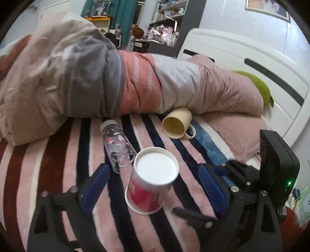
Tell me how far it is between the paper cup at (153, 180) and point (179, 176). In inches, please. 6.6in
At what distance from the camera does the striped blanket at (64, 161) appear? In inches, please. 8.6in
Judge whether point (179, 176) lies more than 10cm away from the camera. Yes
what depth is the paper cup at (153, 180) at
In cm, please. 12.4cm
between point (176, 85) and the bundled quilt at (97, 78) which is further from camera Point (176, 85)
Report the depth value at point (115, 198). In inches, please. 7.8in
